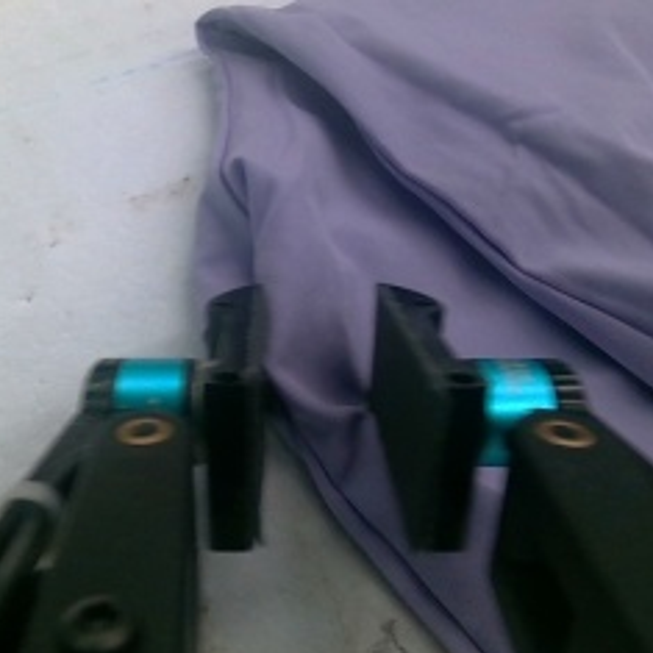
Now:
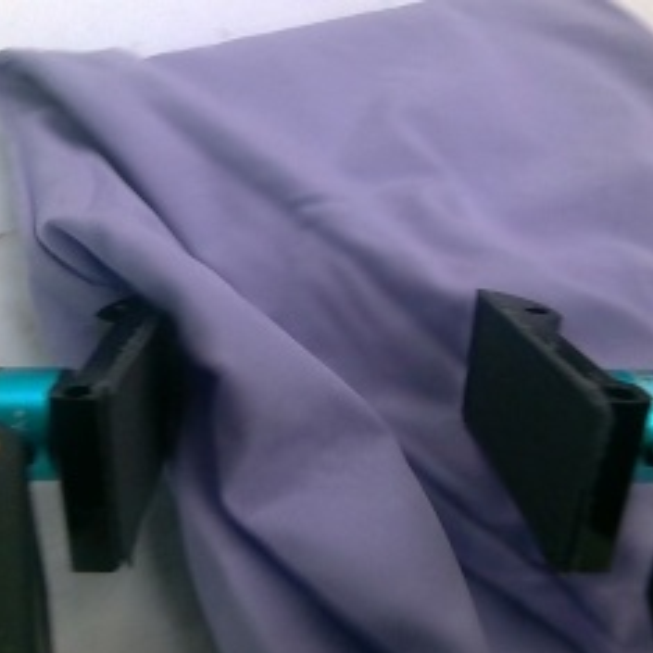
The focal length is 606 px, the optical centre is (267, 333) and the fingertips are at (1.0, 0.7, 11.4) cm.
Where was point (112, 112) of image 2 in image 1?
[317, 52]
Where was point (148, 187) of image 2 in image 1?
[357, 117]
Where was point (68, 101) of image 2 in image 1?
[274, 46]
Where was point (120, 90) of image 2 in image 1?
[324, 30]
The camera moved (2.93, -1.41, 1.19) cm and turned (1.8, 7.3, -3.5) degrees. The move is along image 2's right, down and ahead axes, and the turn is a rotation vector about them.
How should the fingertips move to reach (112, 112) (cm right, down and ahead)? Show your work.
Same point in image 1: (317, 52)
Lens distortion: small
With the camera's turn undone = (317, 52) rotated by (-1.8, -7.3, 3.5) degrees = (256, 77)
Shift in x = 256 - 112 = 144 px
Pixels from centre = 256 - 267 = -11 px
Depth = (focal length × move right - pixels from centre × move ahead) / shift = (606 × 2.93 - (-11) × 1.19) / 144 = (1775.58 - (-13.09)) / 144 = 1788.67 / 144 = 12.4 cm
Right of the camera = (x - centre x) × depth / focal length = (112 - 267) × 12.4 / 606 = -3.2 cm
Down from the camera = (y - centre y) × depth / focal length = (112 - 333) × 12.4 / 606 = -4.5 cm
From the fingertips = (right, down, depth) - fingertips = (-3.2, -4.5, 12.4) - (1.0, 0.7, 11.4) = (-4.2, -5.2, 1.0) cm
Between the fingers? no
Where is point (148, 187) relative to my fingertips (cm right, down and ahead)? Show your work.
Same point in image 1: (357, 117)
Lens distortion: small
With the camera's turn undone = (357, 117) rotated by (-1.8, -7.3, 3.5) degrees = (291, 144)
Shift in x = 291 - 148 = 143 px
Pixels from centre = 291 - 267 = 24 px
Depth = (focal length × move right - pixels from centre × move ahead) / shift = (606 × 2.93 - 24 × 1.19) / 143 = (1775.58 - 28.56) / 143 = 1747.02 / 143 = 12.2 cm
Right of the camera = (x - centre x) × depth / focal length = (148 - 267) × 12.2 / 606 = -2.4 cm
Down from the camera = (y - centre y) × depth / focal length = (187 - 333) × 12.2 / 606 = -2.9 cm
From the fingertips = (right, down, depth) - fingertips = (-2.4, -2.9, 12.2) - (1.0, 0.7, 11.4) = (-3.4, -3.6, 0.8) cm
Between the fingers? no
